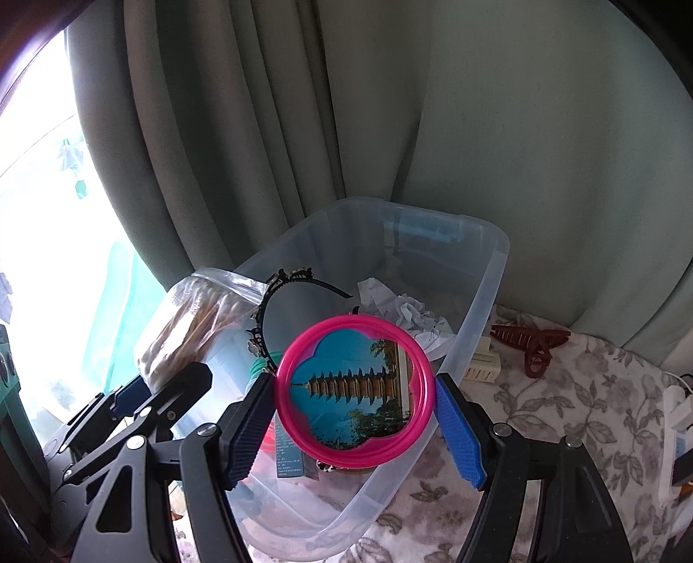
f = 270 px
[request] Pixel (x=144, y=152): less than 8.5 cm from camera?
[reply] No.
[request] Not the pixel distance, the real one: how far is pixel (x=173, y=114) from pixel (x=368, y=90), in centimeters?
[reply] ~19.1 cm.
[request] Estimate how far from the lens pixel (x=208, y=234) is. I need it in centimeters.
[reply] ~21.6 cm.
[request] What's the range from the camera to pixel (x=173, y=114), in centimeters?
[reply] ~15.0 cm.
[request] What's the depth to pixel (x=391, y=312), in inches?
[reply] ~11.0 in.
